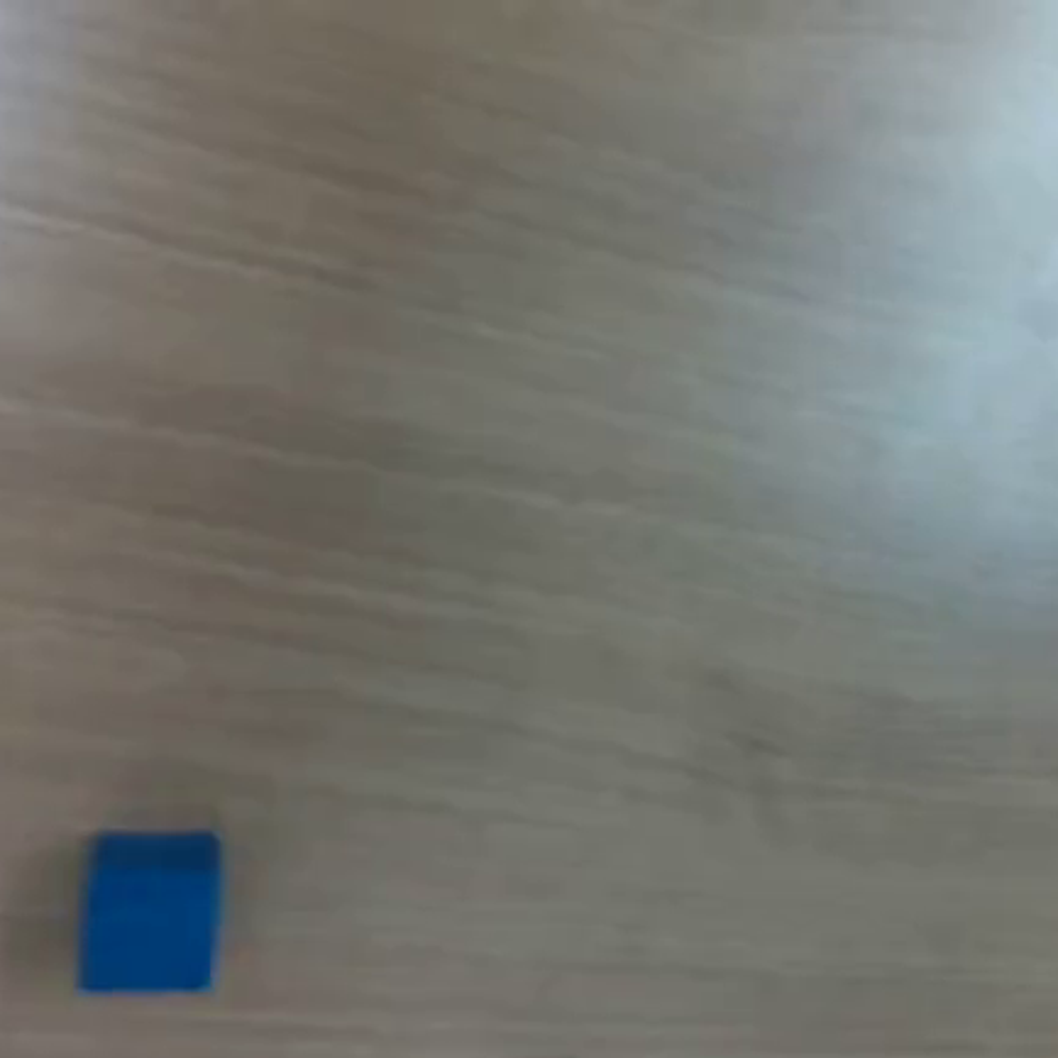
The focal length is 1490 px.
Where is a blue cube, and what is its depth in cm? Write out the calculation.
Location: (152, 885)
Edge pixels: (150, 834), (150, 993)
Apparent span = 993 - 834 = 159 px
True span ≈ 3.3 cm
Distance = focal length * true span / apparent span = 1490 * 3.3 / 159 = 30.9 cm
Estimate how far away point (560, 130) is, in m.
0.328
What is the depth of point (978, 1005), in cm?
39.1
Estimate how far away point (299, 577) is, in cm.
32.5
